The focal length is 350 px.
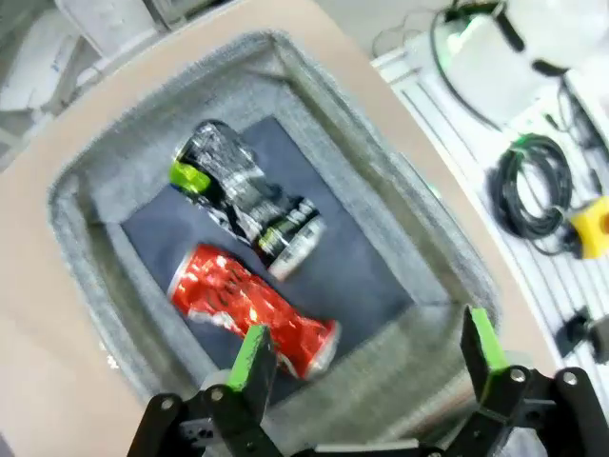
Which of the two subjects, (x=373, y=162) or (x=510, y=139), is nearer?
(x=373, y=162)

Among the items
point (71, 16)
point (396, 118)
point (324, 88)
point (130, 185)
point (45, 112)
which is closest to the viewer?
point (324, 88)

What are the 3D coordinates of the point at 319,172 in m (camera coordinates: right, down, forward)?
(0.012, -0.050, 0.282)

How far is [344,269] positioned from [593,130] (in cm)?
54.2

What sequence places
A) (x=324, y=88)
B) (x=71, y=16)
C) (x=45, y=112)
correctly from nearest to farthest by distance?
(x=324, y=88) → (x=71, y=16) → (x=45, y=112)

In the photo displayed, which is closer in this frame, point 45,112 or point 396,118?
point 396,118

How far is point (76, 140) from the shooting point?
0.29 metres

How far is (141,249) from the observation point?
0.27 meters

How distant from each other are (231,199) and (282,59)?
0.382 feet

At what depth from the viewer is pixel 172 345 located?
253 mm

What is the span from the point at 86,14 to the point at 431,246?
142.4 centimetres

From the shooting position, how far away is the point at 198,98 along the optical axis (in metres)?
0.25

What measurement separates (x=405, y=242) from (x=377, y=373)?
11.0 centimetres

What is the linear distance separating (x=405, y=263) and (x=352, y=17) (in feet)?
4.32

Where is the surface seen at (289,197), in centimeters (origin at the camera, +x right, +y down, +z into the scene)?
(-1.2, -2.8, 26.9)

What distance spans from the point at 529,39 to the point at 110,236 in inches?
17.78

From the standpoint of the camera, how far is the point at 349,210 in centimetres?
27.8

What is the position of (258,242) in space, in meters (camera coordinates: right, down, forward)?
(-0.032, 0.006, 0.235)

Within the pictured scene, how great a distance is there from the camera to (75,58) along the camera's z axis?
1.22 m

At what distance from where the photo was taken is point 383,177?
241 millimetres

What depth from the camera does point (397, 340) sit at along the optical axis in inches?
10.49

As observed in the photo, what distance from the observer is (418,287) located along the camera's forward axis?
27.1cm

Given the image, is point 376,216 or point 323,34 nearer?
point 376,216
